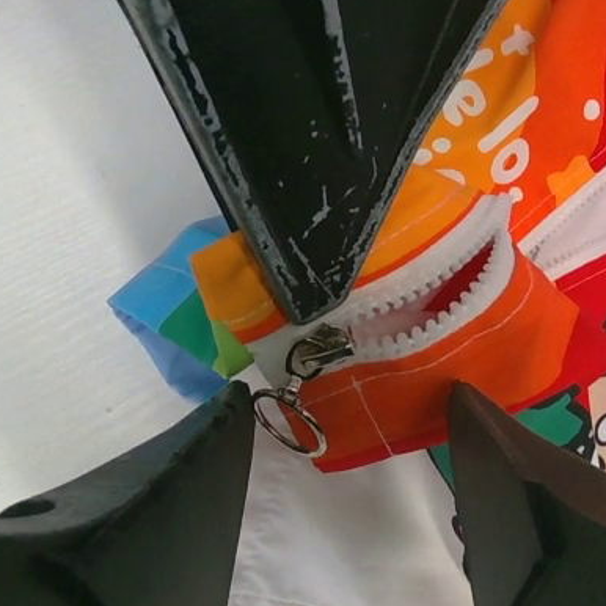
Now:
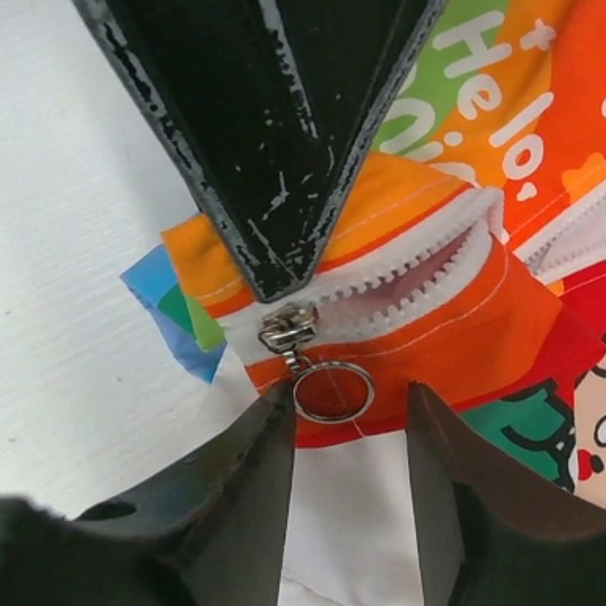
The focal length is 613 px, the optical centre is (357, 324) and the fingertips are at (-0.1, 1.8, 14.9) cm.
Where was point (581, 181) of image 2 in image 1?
[566, 183]
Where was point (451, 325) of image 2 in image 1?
[485, 337]
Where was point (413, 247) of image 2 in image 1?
[446, 258]
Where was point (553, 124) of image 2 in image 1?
[538, 128]
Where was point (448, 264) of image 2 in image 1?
[481, 274]
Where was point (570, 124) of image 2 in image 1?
[555, 128]
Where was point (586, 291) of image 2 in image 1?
[578, 292]
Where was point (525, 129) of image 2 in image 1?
[512, 134]
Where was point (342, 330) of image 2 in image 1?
[380, 348]
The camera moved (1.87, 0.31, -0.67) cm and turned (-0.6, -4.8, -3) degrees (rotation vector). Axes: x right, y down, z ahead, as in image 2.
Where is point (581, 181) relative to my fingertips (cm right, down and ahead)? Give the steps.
Match in image 1: (566, 183)
Lens distortion: small
Corrected for the turn = (566, 183) rotated by (0.6, 4.8, 3) degrees = (633, 184)
Disparity in x = 633 - 581 = 52 px
Pixels from centre = 633 - 357 = 276 px
Depth = (focal length * move right - pixels from centre * move ahead) / disparity = (613 * 1.87 - 276 * (-0.67)) / 52 = (1146.31 - (-184.92)) / 52 = 1331.23 / 52 = 25.6 cm
Right of the camera = (x - centre x) * depth / focal length = (581 - 357) * 25.6 / 613 = 9.4 cm
Down from the camera = (y - centre y) * depth / focal length = (181 - 324) * 25.6 / 613 = -6.0 cm
Offset = (right, down, depth) - fingertips = (9.4, -6.0, 25.6) - (-0.1, 1.8, 14.9) = (9.5, -7.8, 10.7) cm
Between the fingers? no
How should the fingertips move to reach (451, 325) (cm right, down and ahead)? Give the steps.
Match in image 1: (485, 337)
Lens distortion: small
Corrected for the turn = (485, 337) rotated by (0.6, 4.8, 3) degrees = (539, 339)
Disparity in x = 539 - 451 = 88 px
Pixels from centre = 539 - 357 = 182 px
Depth = (focal length * move right - pixels from centre * move ahead) / disparity = (613 * 1.87 - 182 * (-0.67)) / 88 = (1146.31 - (-121.94)) / 88 = 1268.25 / 88 = 14.4 cm
Right of the camera = (x - centre x) * depth / focal length = (451 - 357) * 14.4 / 613 = 2.2 cm
Down from the camera = (y - centre y) * depth / focal length = (325 - 324) * 14.4 / 613 = 0.0 cm
Offset = (right, down, depth) - fingertips = (2.2, 0.0, 14.4) - (-0.1, 1.8, 14.9) = (2.3, -1.8, -0.5) cm
Between the fingers? maybe
